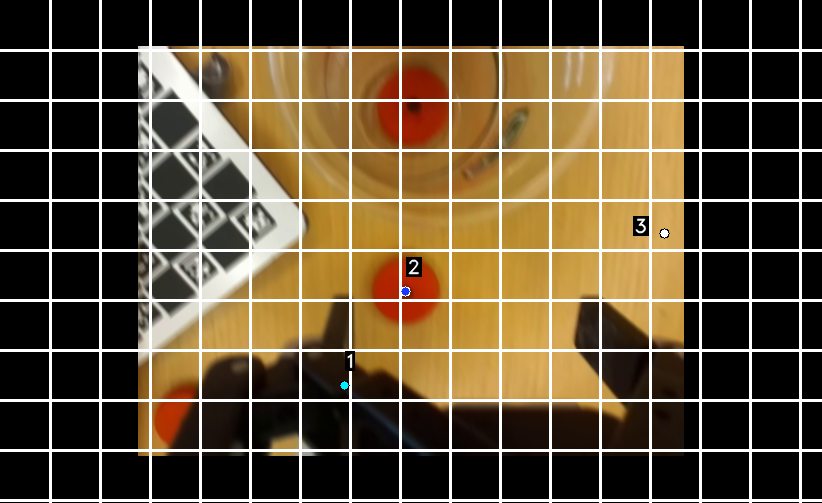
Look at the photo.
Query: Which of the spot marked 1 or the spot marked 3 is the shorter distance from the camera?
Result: The spot marked 1
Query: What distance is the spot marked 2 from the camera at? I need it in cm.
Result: ~23.3 cm
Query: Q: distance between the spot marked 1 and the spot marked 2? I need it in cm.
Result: ~14.0 cm
